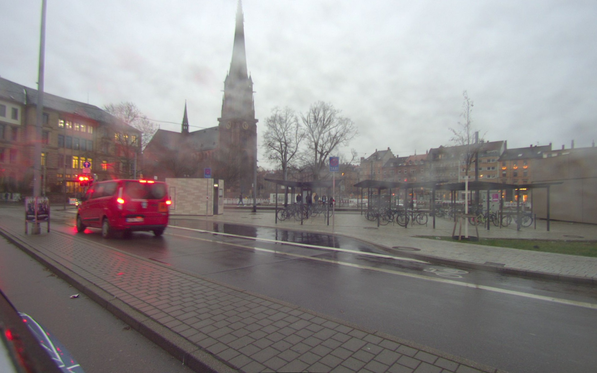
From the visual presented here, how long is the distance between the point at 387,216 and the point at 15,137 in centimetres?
8168

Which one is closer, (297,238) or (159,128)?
(297,238)

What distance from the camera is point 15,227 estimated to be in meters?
13.3

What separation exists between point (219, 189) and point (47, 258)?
1824cm

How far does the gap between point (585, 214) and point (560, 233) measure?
723 cm

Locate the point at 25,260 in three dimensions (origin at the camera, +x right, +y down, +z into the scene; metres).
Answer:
(-6.08, 1.65, 7.04)

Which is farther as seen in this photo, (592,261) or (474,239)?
(474,239)

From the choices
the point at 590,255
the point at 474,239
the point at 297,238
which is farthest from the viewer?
the point at 297,238

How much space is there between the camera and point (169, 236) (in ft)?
34.9

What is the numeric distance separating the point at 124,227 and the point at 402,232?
12123mm

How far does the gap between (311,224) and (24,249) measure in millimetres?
13052

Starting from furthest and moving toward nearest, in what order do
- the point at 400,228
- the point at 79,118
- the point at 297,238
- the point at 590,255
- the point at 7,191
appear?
1. the point at 79,118
2. the point at 7,191
3. the point at 297,238
4. the point at 400,228
5. the point at 590,255

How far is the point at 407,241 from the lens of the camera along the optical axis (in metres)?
11.1

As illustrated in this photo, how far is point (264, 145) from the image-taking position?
62.3m

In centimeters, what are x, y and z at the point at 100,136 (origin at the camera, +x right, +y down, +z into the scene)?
(-4921, -1212, 7916)

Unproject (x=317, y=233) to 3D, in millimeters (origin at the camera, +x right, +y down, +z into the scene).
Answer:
(1031, 2007, 13250)

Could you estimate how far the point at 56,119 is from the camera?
6870cm

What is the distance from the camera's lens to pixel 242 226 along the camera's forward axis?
16.5m

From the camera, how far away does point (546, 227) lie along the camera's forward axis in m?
17.9

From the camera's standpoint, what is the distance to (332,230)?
47.2ft

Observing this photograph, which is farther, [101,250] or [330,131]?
[330,131]

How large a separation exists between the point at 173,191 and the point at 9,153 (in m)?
72.8

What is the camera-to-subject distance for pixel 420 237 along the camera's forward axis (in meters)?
13.7
